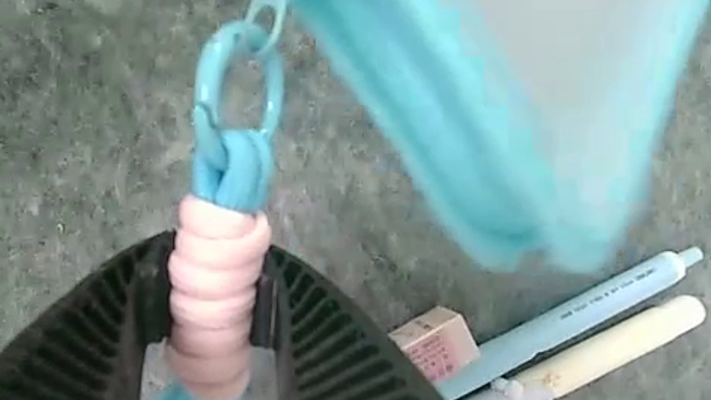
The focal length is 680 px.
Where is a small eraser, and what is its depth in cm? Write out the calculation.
Position in the image: (432, 342)
Edge pixels: (420, 316), (453, 371)
Apparent size = sqrt((453 - 420)^2 + (371 - 316)^2) = 64 px
Actual size ≈ 1.9 cm
Depth = focal length * actual size / apparent size = 680 * 1.9 / 64 = 20.2 cm
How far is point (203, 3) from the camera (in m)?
0.210
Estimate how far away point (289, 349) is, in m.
0.102
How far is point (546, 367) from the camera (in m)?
0.228
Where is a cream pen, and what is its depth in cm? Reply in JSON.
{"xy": [612, 339], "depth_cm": 23.1}
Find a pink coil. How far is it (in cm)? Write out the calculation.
Position in the image: (212, 296)
Edge pixels: (196, 395), (225, 209)
Apparent size = sqrt((225 - 196)^2 + (395 - 209)^2) = 188 px
Actual size ≈ 3.6 cm
Depth = focal length * actual size / apparent size = 680 * 3.6 / 188 = 13.0 cm
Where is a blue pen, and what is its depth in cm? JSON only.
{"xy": [583, 313], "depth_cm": 23.2}
